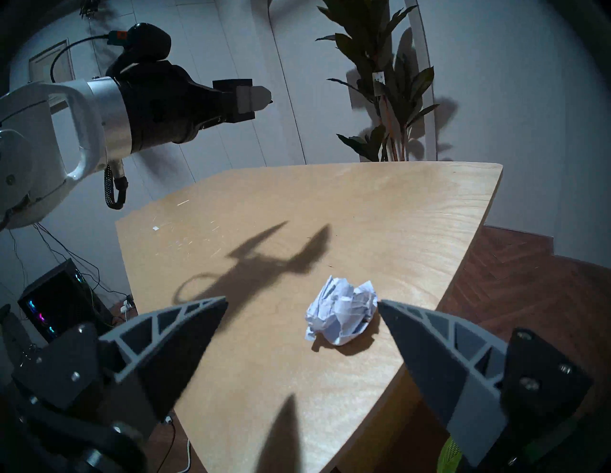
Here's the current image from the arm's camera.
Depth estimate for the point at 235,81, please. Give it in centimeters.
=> ~20.0 centimeters.
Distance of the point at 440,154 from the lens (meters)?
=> ~1.469 meters.
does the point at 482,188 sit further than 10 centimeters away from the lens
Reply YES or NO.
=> YES.
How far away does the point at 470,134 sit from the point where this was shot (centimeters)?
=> ~127.2 centimeters.
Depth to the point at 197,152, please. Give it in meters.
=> ~2.061 meters.
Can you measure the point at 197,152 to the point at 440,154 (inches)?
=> ~78.5 inches.
